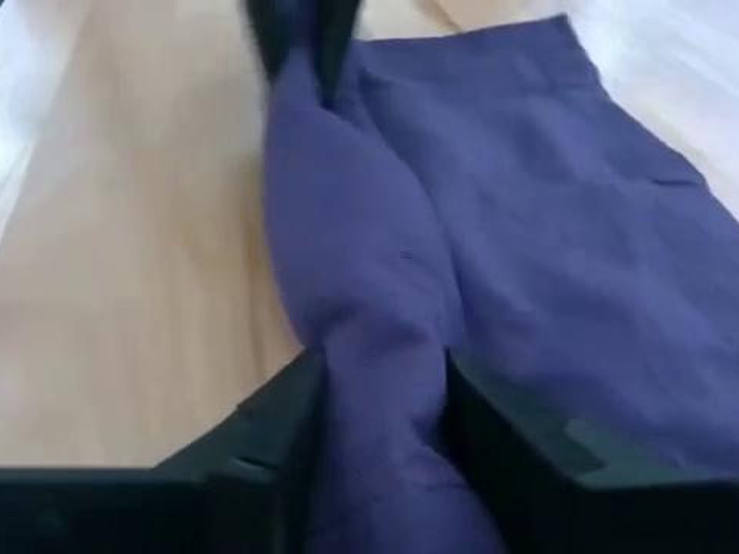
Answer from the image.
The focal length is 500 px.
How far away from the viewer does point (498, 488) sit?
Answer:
3.1 in
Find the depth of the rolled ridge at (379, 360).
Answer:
3.6 in
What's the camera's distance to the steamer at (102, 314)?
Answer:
Steamer not found
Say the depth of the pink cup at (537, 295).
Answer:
Pink cup not visible
